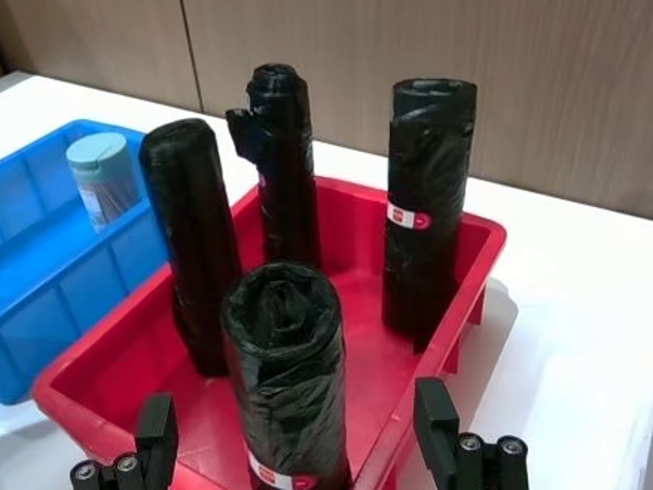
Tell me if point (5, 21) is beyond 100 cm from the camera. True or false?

False.

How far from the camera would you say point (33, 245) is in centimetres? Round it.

Approximately 50 cm.

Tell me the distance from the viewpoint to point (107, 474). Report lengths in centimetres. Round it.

Approximately 14 cm.

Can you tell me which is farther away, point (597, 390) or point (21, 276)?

Point (21, 276).

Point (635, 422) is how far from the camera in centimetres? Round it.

Approximately 35 cm.

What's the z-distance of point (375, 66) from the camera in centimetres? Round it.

Approximately 55 cm.

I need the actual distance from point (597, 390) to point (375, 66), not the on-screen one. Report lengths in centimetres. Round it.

Approximately 33 cm.

